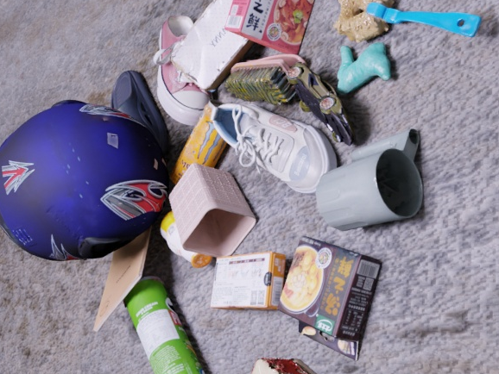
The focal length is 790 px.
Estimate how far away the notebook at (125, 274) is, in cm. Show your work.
Edges: (149, 229), (94, 330)
Physical size parallel to the image plane: about 19.3 cm
Size in pixels = sqrt((149 - 94)^2 + (330 - 229)^2) = 115 px
Distance from the camera = focal length * physical size / size in pixels = 790 * 19.3 / 115 = 132.6 cm
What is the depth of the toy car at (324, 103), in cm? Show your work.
Edges: (285, 70), (353, 134)
Physical size parallel to the image plane: about 12.5 cm
Size in pixels = sqrt((353 - 285)^2 + (134 - 70)^2) = 93 px
Distance from the camera = focal length * physical size / size in pixels = 790 * 12.5 / 93 = 106.2 cm
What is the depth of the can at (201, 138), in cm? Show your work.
Edges: (215, 107), (174, 183)
Physical size parallel to the image plane: about 13.8 cm
Size in pixels = sqrt((215 - 174)^2 + (183 - 107)^2) = 86 px
Distance from the camera = focal length * physical size / size in pixels = 790 * 13.8 / 86 = 126.8 cm
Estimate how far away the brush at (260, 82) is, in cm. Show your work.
Edges: (224, 86), (305, 61)
Physical size parallel to the image plane: about 12.7 cm
Size in pixels = sqrt((305 - 224)^2 + (86 - 61)^2) = 85 px
Distance from the camera = focal length * physical size / size in pixels = 790 * 12.7 / 85 = 118.0 cm
